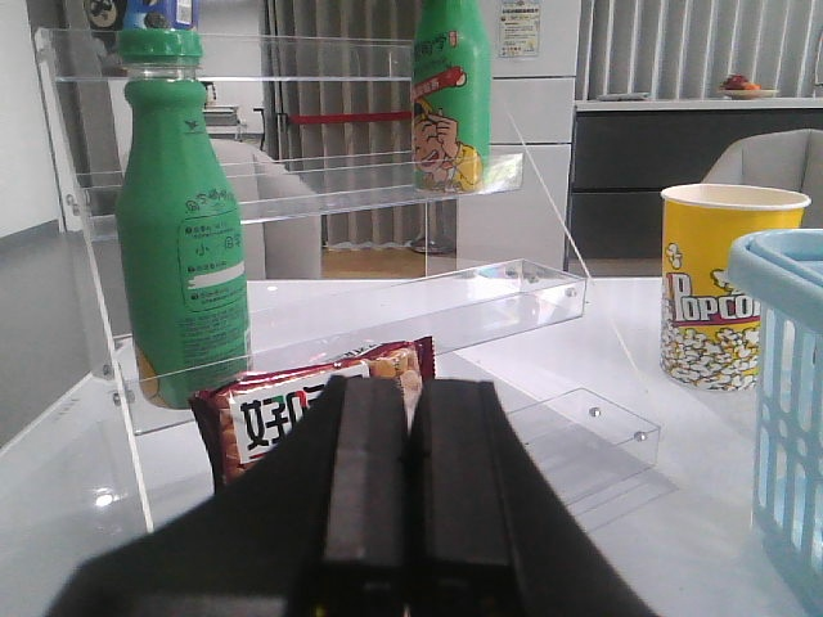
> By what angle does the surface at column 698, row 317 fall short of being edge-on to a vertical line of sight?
about 4 degrees
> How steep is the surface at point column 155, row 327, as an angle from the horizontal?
about 86 degrees
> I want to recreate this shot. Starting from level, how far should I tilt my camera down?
about 20 degrees
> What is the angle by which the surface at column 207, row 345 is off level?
about 84 degrees
